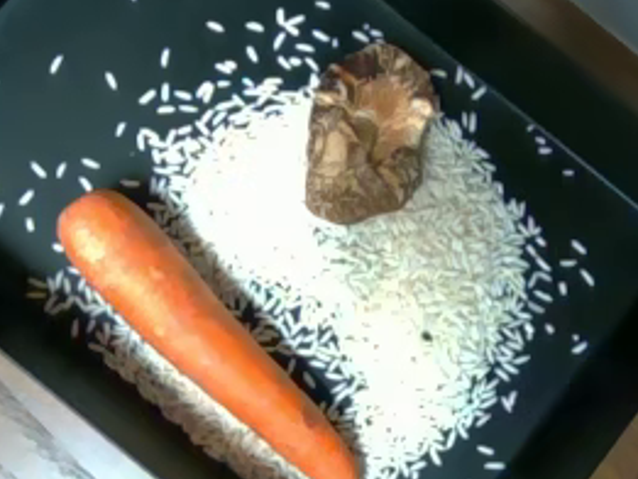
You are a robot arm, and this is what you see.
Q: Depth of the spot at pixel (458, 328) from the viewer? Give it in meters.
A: 0.284 meters
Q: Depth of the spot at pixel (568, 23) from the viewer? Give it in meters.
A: 0.300 meters
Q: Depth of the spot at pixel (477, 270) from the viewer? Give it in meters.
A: 0.286 meters
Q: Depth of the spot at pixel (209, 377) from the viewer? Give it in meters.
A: 0.261 meters
